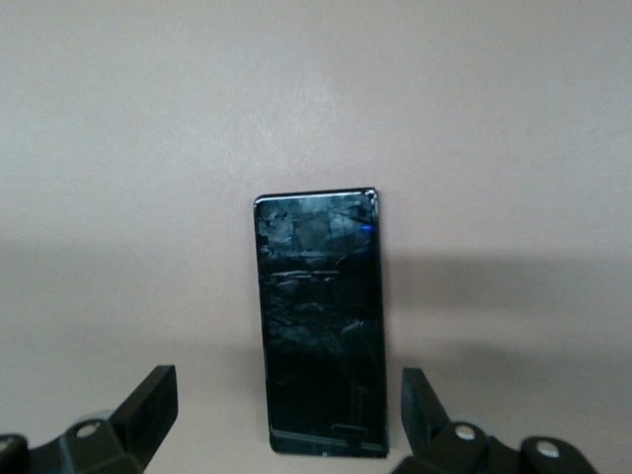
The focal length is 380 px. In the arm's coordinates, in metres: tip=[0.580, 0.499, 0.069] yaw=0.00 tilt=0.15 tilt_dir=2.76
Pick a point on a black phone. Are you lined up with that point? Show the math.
Black phone: pixel (317, 237)
Spot straight below the gripper: (313, 335)
Error right in the picture ≈ 0.003 m
Error up in the picture ≈ 0.057 m
Picture right, in the arm's axes = (cos(yaw), sin(yaw)) = (cos(0.00), sin(0.00)) = (1.000, 0.000)
Picture up, in the arm's axes = (-sin(yaw), cos(yaw)) = (0.000, 1.000)
Move = error right · picture right + error up · picture up = 0.003 · (1.000, 0.000) + 0.057 · (0.000, 1.000) = (0.003, 0.057) m
Goal = tip + move = (0.580, 0.499) + (0.003, 0.057) = (0.583, 0.556) m
Length of the move = √(0.003² + 0.057²) = 0.057 m
Lined up (within 0.02 m)? 0.057 ≥ 0.02, so no
